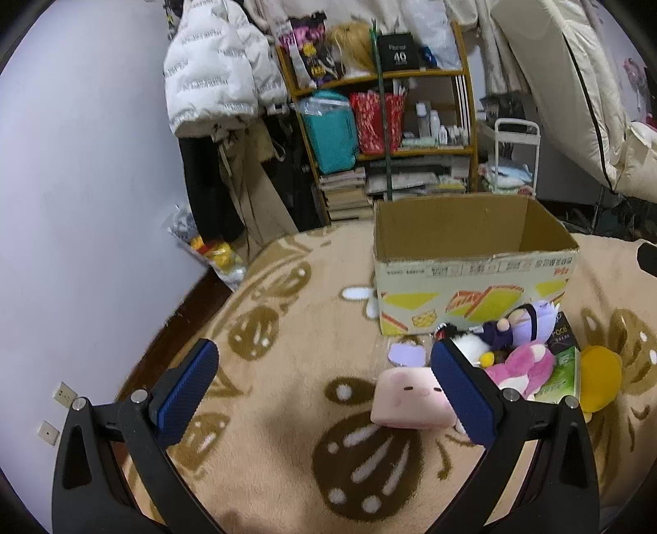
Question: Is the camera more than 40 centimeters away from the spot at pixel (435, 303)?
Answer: no

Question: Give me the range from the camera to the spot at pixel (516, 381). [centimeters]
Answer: approx. 16.3 centimeters

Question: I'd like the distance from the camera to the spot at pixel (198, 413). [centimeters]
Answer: approx. 26.3 centimeters

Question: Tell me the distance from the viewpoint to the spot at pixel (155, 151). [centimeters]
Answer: approx. 84.5 centimeters

